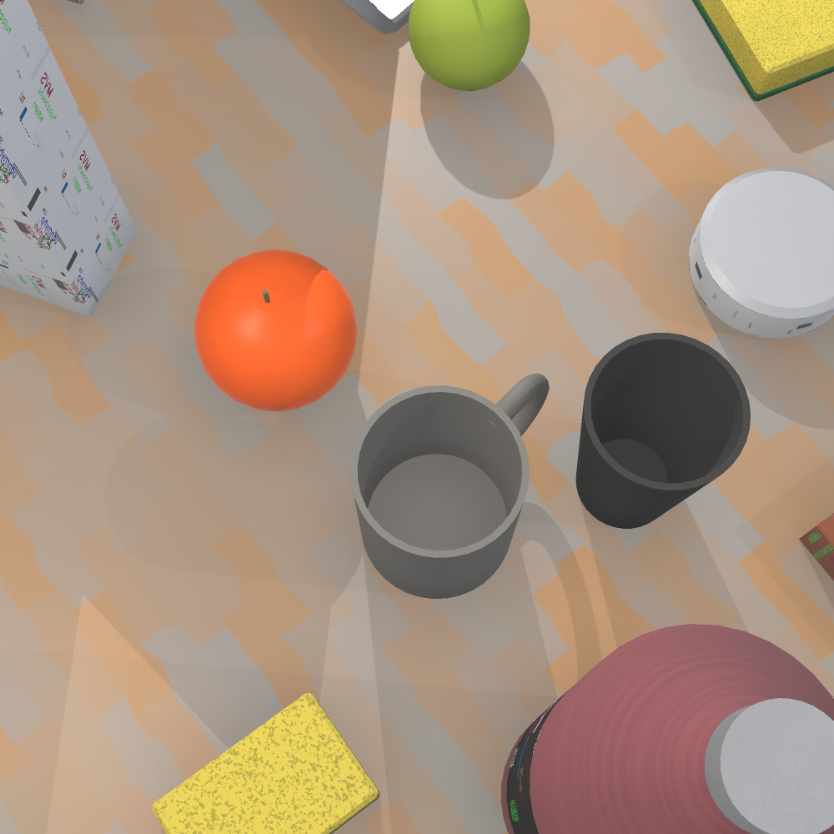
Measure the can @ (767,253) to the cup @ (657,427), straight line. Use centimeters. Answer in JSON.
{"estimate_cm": 10.8}
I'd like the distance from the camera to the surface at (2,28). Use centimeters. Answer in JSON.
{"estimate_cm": 46.5}
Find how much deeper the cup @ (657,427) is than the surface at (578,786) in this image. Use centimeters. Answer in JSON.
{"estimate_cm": 25.9}
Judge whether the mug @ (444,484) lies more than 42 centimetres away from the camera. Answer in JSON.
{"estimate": true}
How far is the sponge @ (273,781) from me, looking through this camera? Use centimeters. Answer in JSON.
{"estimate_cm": 54.3}
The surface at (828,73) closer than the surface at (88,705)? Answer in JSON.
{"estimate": false}
